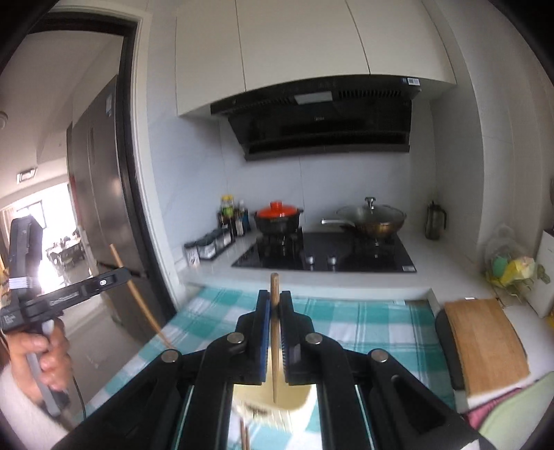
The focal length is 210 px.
nearer to lens (point (x=213, y=144) / point (x=118, y=195)) = Point (x=118, y=195)
point (x=219, y=154) distance from lens = 47.8 in
point (x=381, y=159) camera distance = 38.2 in
camera depth of point (x=425, y=223) = 38.5 in
lens-to-point (x=348, y=326) distance = 22.0 in
range to point (x=341, y=217) = 32.5 in
est. distance point (x=341, y=217) to point (x=118, y=195) = 40.3 in
